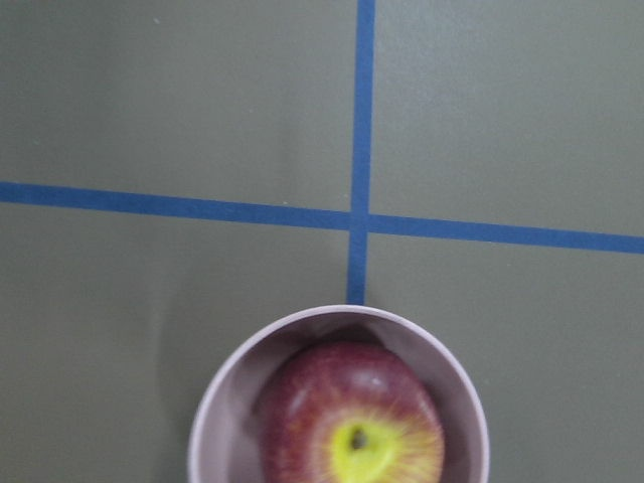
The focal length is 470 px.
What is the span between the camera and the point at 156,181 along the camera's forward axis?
0.766 ft

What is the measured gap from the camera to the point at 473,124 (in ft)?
0.837

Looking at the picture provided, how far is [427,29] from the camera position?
255 millimetres

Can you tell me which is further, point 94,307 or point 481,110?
point 481,110

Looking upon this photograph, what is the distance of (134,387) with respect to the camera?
0.226 meters

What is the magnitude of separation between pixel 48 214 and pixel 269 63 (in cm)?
13.3

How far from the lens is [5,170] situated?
0.738 ft

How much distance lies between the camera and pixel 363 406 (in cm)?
19.5

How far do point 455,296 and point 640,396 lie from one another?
12.1 centimetres

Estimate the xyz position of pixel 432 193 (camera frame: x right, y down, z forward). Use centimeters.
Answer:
(5.9, -2.7, 25.0)

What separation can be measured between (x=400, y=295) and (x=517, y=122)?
0.381ft

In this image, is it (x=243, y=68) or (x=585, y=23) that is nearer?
(x=243, y=68)

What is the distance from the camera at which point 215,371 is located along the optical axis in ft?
0.761

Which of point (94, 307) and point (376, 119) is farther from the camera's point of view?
point (376, 119)

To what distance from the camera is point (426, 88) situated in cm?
25.3

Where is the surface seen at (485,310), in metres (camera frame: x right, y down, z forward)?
(0.087, 0.036, 0.250)

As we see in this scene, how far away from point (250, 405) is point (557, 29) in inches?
10.29

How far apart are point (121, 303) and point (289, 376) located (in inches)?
3.62

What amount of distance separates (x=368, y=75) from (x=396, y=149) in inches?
1.65

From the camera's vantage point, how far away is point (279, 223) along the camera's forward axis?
240mm

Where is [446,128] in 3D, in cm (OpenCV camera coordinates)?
(6.7, -6.2, 25.3)
